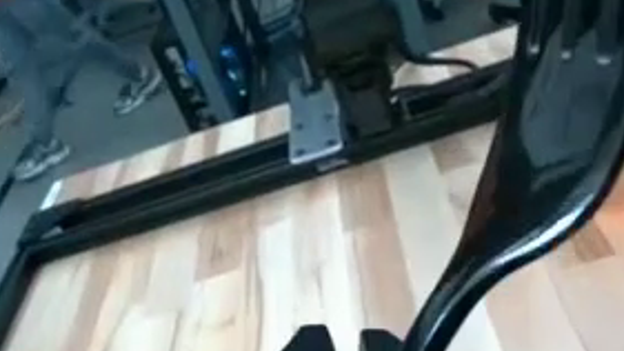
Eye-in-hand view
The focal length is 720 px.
quick q: the surface at (23, 207) farther from cam than the black fork at (567, 96)? Answer in JSON.
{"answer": true}
